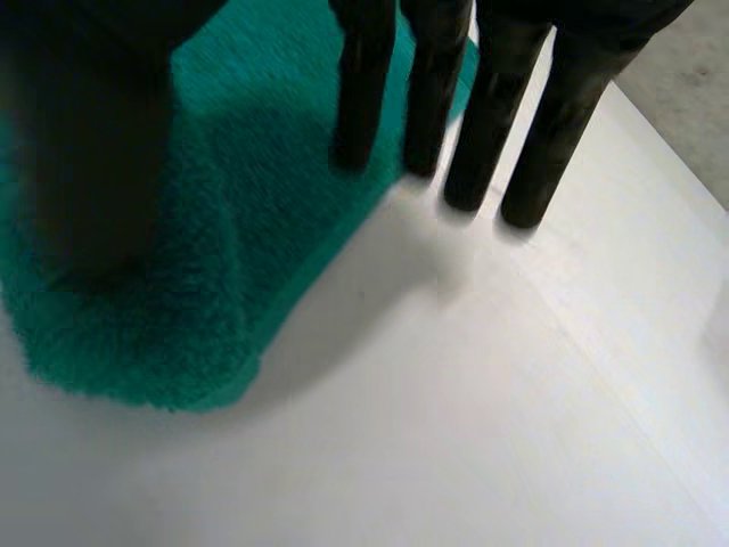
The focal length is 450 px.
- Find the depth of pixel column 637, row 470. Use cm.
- About 19.3 centimeters
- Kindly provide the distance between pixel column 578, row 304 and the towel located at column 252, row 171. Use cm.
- About 17.9 centimeters
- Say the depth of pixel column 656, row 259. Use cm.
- About 33.3 centimeters
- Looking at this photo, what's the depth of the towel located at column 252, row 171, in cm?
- About 16.4 centimeters
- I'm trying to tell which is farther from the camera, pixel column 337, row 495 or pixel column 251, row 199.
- Pixel column 251, row 199
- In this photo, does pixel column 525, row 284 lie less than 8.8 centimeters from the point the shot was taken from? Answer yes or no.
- No
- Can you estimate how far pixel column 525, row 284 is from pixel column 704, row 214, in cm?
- About 42.3 centimeters
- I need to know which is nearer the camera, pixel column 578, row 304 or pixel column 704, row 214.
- Pixel column 578, row 304
